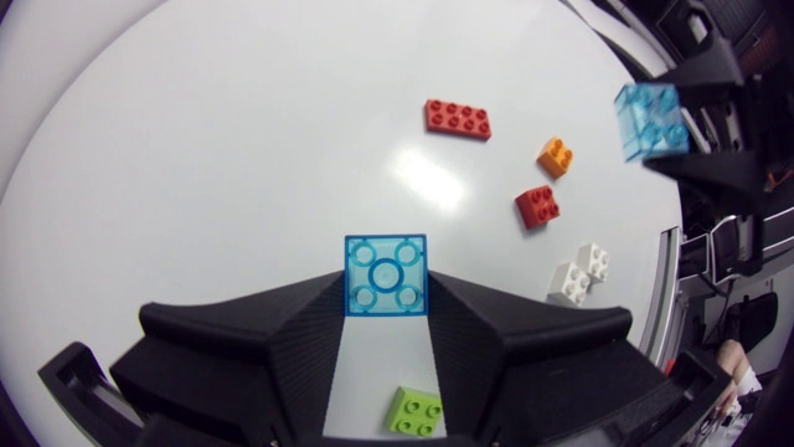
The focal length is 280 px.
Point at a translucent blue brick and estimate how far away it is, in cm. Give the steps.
Location: (385, 258)
Endpoints: (385, 236), (386, 314)
Span in the image = √((386 − 385)² + (314 − 236)²) = 78 px
Physical span ≈ 2.9 cm
Depth = focal length × physical span ÷ span in the image = 280 × 2.9 ÷ 78 = 10.4 cm
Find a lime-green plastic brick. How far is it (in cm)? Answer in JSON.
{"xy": [414, 410], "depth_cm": 14.9}
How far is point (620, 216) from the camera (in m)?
0.268
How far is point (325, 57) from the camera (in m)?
0.260
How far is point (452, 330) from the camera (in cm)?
6.7
